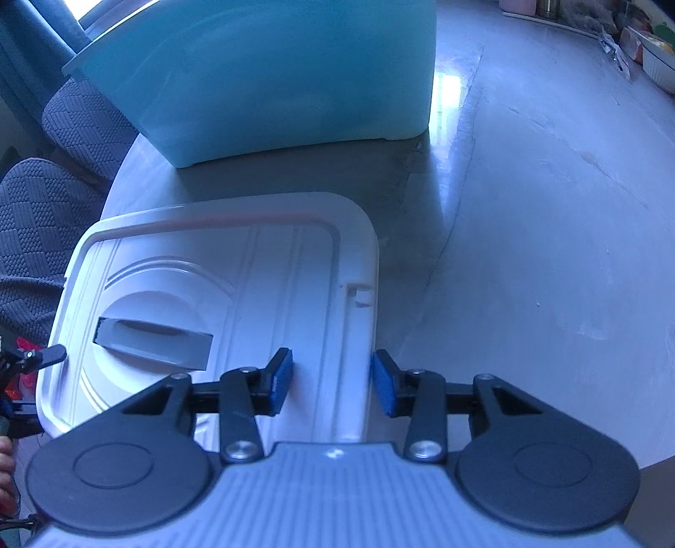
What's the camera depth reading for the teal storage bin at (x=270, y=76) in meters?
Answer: 0.180m.
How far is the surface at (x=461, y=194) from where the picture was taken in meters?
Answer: 0.211m.
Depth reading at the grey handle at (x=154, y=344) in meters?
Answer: 0.175m.
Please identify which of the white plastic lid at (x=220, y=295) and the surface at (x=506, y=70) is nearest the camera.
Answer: The white plastic lid at (x=220, y=295).
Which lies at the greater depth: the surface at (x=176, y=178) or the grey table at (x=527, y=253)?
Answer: The surface at (x=176, y=178).
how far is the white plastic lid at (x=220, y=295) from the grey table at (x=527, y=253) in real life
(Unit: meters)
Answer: 0.200m.
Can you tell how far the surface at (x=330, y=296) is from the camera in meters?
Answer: 0.163m.
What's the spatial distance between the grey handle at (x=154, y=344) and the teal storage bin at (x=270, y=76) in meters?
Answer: 0.195m.
